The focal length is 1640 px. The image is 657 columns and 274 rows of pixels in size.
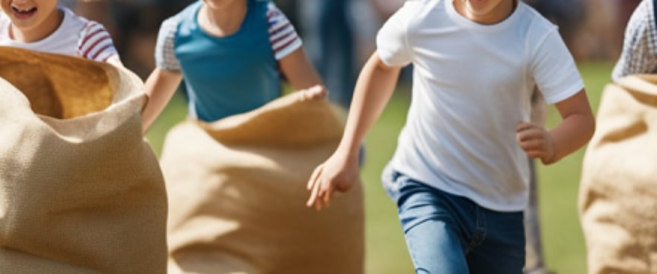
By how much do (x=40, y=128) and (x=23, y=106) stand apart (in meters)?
0.10

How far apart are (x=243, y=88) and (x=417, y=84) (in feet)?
3.67

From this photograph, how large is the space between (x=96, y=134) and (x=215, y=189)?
158cm

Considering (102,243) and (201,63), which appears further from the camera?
(201,63)

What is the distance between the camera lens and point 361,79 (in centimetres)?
522

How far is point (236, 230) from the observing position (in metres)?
6.17

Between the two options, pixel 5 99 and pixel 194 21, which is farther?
pixel 194 21

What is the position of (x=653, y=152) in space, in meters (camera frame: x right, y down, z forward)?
(1.01, 0.05, 5.17)

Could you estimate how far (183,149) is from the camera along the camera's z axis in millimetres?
6313

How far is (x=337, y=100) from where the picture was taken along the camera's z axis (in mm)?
15960

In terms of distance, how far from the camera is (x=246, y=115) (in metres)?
6.12

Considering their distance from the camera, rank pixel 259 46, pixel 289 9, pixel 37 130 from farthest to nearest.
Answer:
1. pixel 289 9
2. pixel 259 46
3. pixel 37 130

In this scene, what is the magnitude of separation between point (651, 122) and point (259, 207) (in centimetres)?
160

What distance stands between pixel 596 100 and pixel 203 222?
501 inches

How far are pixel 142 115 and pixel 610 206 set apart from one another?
1527 mm

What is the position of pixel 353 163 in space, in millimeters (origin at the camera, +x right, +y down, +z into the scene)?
(80, 82, 5184)

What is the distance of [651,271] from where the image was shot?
17.1ft

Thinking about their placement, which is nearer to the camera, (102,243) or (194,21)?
(102,243)

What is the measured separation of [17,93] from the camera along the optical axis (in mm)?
4647

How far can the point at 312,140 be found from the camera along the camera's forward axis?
622cm

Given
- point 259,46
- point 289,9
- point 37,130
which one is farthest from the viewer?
point 289,9

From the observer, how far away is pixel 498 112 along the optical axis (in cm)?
503

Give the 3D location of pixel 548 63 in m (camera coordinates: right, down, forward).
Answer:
(0.66, -0.22, 4.96)
